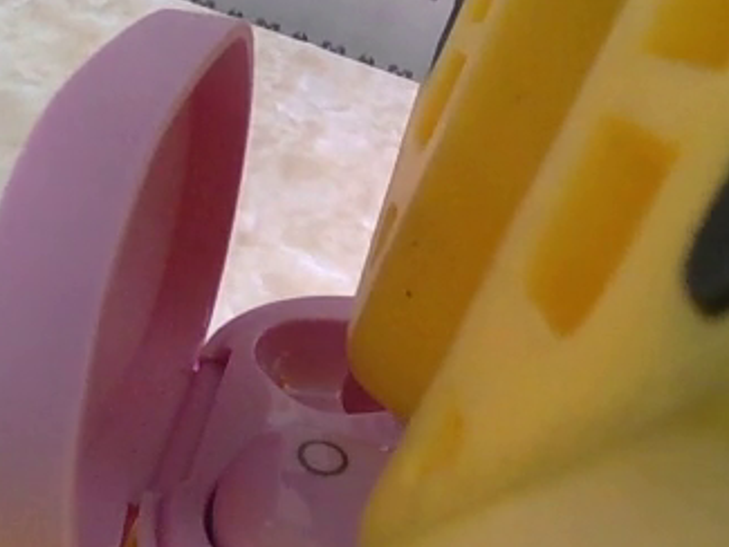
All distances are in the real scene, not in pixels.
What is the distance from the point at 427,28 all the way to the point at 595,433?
2.316 feet

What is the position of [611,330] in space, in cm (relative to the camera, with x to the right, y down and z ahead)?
(1.0, 0.2, 3.6)

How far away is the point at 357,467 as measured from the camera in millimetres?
81

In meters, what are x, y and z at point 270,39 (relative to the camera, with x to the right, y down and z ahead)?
(-0.070, -0.174, 0.646)

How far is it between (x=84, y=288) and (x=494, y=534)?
0.100 feet

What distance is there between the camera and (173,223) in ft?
0.33

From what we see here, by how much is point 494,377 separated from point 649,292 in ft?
0.04

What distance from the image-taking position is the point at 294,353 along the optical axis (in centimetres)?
10.2

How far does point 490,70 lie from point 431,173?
10 millimetres

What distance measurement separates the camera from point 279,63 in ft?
2.04

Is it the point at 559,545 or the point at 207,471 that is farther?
the point at 207,471

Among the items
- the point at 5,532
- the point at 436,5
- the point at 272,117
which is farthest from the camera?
the point at 436,5

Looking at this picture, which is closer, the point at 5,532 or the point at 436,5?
the point at 5,532

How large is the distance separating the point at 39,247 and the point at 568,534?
38mm

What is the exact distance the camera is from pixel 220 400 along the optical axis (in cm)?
8.8

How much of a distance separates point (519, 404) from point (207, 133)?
0.07 meters

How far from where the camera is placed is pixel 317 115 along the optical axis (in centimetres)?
58.2

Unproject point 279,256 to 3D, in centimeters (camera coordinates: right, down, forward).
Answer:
(-4.4, -0.9, 45.9)

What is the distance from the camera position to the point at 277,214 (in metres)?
0.49

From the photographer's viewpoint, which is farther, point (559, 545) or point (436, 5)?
point (436, 5)

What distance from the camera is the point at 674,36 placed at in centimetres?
4.2

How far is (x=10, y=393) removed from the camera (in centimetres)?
5.7

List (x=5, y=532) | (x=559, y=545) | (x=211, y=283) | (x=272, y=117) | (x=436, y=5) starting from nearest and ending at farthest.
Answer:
(x=559, y=545), (x=5, y=532), (x=211, y=283), (x=272, y=117), (x=436, y=5)
